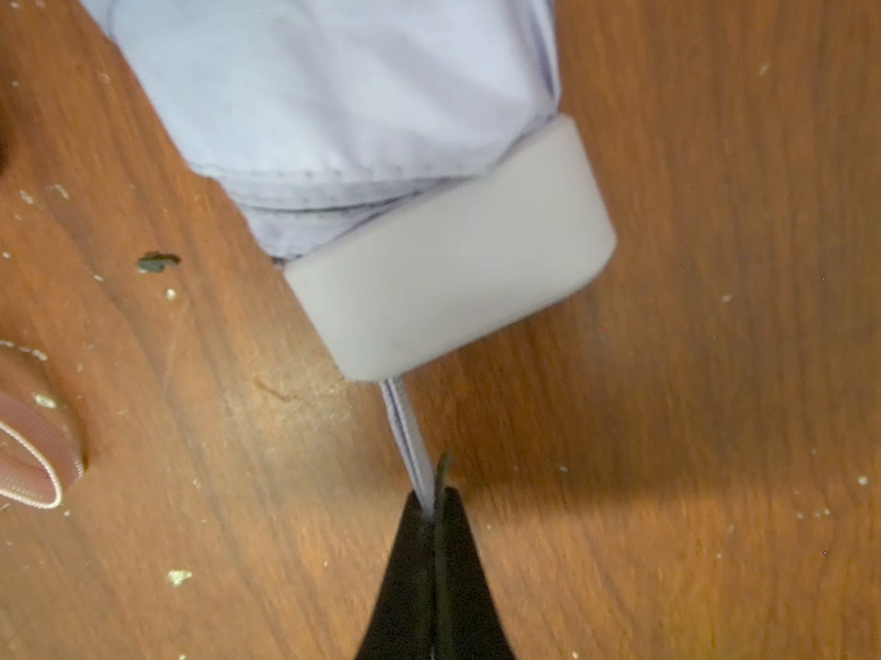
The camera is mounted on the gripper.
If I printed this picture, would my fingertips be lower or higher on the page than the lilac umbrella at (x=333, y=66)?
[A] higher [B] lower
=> [B]
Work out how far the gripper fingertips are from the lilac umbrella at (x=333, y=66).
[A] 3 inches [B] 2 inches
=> [A]
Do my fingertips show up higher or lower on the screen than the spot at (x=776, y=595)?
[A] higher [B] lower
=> [A]
